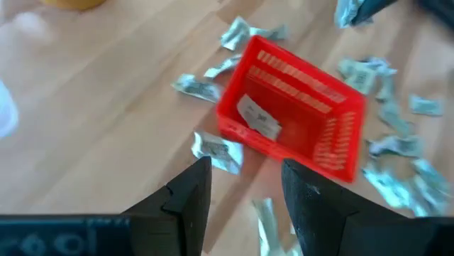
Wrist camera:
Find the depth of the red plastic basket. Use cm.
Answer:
30.6 cm
